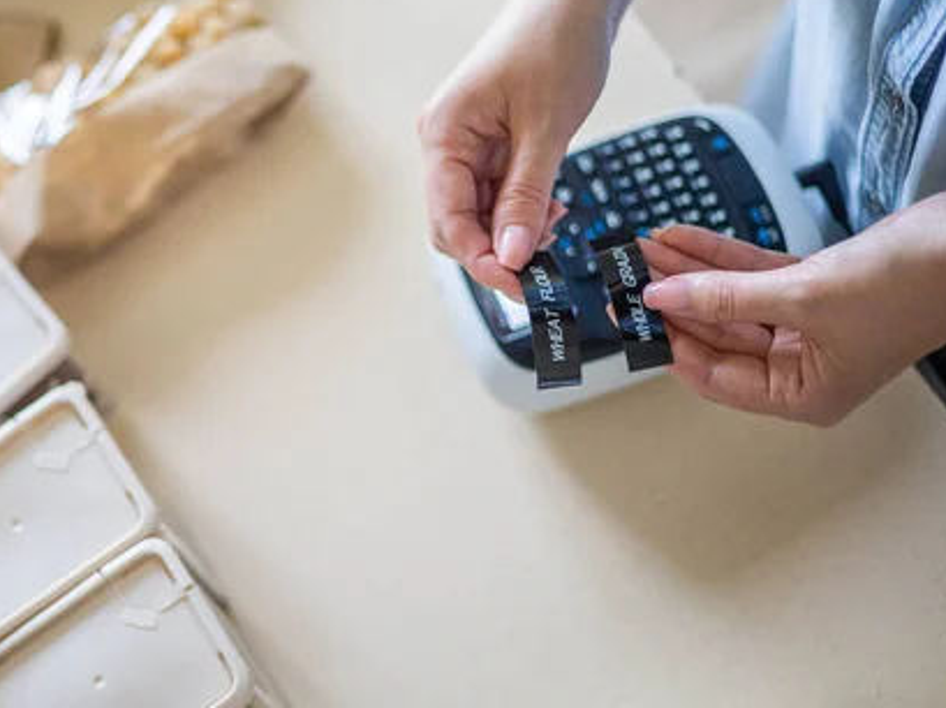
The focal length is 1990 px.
[request] In terms of depth, which comes first from the camera: the kraft paper bag located at (109,146) or the black label tape located at (630,301)?
[reply] the black label tape
[request] What's the z-distance of the white jar lid located at (17,521) from the camera?
[reply] 93.1 cm
[request] Has the spot at (433,417) got more than 200 cm of space between it and the camera?
[reply] no
[request] Distance of the white jar lid located at (17,521) relative to the kraft paper bag located at (109,146)?
[reply] 21.9 cm
[request] Compute the norm of the vector from the spot at (433,417) to the black label tape located at (630,301).
[reply] 14.9 cm
[request] How far is it from the spot at (898,519) over to the spot at (262,288)?
[reply] 33.5 cm
[request] i need the depth for the spot at (42,352)
[reply] 96.5 cm
